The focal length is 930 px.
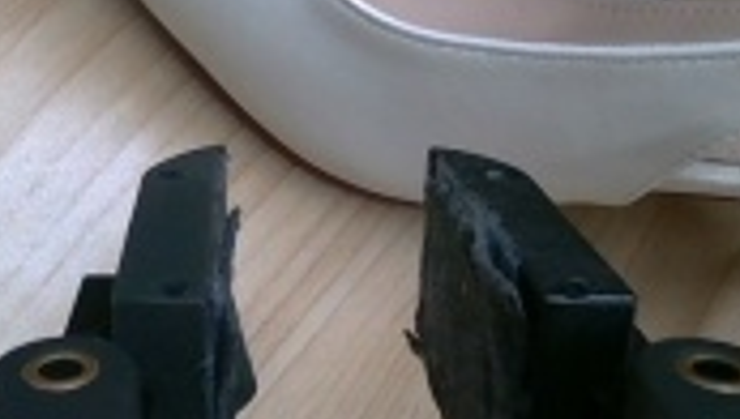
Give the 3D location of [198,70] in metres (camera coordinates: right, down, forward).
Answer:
(-0.034, -0.027, 0.181)

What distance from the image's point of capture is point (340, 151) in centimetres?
16.7

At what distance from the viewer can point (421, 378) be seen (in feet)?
0.569

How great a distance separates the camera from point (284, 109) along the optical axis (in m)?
0.166

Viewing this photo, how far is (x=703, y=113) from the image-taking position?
148 millimetres

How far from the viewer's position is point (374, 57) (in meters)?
0.151

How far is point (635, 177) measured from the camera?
15.7cm

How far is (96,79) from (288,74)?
3.9 centimetres

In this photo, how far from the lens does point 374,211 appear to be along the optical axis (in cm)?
18.5

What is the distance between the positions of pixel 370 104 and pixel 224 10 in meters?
0.031

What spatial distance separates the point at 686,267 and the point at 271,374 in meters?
0.101

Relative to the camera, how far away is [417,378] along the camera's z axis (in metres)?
0.173

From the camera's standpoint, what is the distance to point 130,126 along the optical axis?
0.169m

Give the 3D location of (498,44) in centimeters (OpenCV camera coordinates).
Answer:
(1.8, -2.4, 14.2)

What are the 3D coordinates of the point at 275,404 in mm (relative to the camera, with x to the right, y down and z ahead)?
(-17, 33, 159)

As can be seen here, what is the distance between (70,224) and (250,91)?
40mm

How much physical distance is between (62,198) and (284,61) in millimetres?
46
